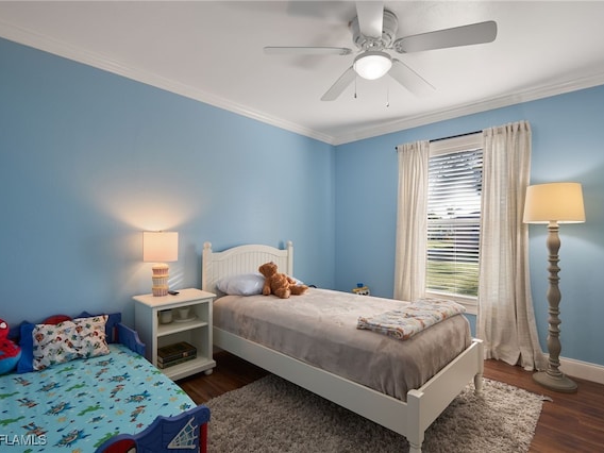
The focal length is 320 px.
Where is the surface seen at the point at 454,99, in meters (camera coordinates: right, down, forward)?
(1.62, -1.35, 3.28)

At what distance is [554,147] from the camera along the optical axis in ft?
9.49

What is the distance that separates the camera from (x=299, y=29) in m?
2.20

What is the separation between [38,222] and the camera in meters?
2.39

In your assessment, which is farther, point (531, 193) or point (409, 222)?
point (409, 222)

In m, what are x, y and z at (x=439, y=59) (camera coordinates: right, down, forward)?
(1.12, -1.36, 2.52)

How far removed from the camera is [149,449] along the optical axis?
1.32m

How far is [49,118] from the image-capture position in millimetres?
2456

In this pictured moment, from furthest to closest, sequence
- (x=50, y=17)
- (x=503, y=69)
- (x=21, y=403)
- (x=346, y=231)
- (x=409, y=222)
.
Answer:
(x=346, y=231) > (x=409, y=222) > (x=503, y=69) > (x=50, y=17) > (x=21, y=403)

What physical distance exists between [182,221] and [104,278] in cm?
82

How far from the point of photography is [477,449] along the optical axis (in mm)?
1826

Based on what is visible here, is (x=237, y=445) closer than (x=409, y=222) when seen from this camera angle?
Yes

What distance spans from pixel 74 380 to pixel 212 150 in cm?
230

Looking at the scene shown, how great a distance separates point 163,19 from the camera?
7.07 feet

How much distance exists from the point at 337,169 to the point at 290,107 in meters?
1.45

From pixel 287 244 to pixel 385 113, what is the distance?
6.61 feet

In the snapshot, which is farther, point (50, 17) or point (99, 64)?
point (99, 64)

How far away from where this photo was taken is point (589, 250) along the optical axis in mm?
2706

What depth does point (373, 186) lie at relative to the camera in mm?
4320

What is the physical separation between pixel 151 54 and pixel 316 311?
2.46m

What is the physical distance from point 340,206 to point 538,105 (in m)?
2.61

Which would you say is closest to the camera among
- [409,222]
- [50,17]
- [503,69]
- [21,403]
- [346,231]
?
[21,403]

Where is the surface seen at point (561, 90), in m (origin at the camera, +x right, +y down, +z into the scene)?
(2.42, -1.26, 2.85)
